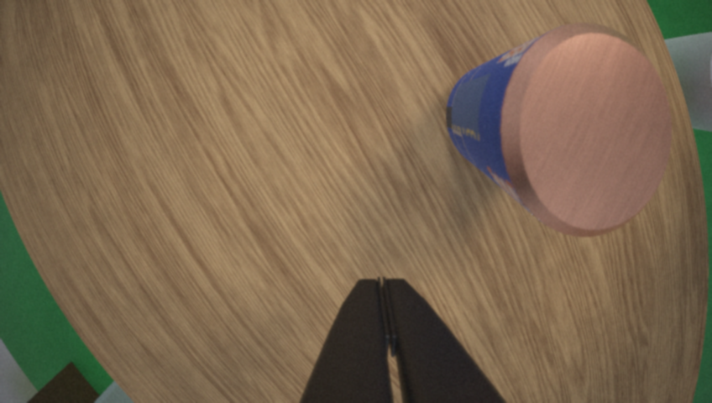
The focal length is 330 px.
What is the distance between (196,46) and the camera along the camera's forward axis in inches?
7.95

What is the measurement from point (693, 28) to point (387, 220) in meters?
1.382

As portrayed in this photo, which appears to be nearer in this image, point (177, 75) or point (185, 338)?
point (177, 75)

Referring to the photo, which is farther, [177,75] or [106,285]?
[106,285]

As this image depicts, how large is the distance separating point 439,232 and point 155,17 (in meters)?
0.266

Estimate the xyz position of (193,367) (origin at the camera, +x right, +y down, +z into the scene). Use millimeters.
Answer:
(-170, 173, 291)

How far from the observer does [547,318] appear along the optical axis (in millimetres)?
225

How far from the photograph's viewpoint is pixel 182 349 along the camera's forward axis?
0.937 ft

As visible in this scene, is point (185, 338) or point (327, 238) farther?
point (185, 338)

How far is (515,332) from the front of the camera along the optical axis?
0.232 metres

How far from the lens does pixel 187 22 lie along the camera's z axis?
19.7 cm

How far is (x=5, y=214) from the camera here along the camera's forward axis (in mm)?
1282

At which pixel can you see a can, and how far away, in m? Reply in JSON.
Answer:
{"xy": [568, 127], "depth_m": 0.077}

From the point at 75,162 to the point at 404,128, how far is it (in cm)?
30.6

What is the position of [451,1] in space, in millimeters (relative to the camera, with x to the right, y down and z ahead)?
(59, -123, 175)

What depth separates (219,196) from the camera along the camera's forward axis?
0.757ft

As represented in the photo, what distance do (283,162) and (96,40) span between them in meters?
0.216

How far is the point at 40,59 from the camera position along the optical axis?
0.721 feet
